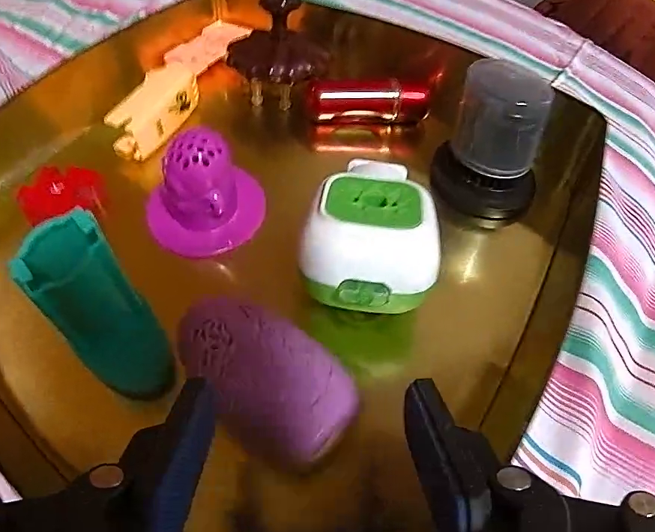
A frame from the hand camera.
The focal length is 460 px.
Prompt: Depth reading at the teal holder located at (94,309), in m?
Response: 0.136

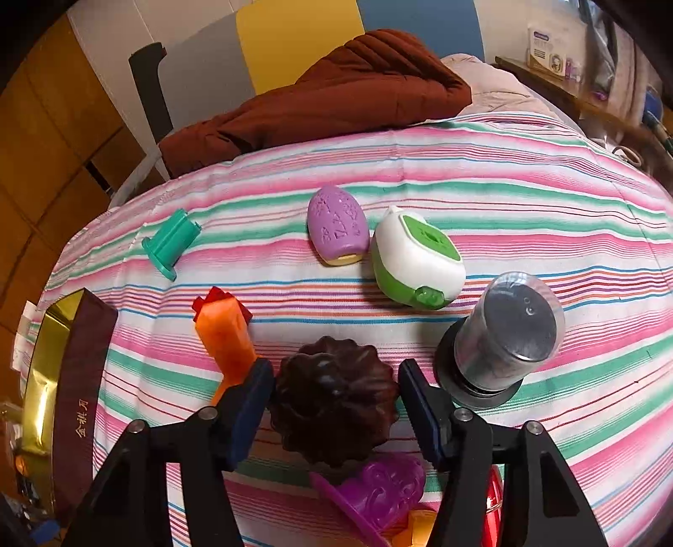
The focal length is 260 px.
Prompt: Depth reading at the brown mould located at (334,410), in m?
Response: 0.087

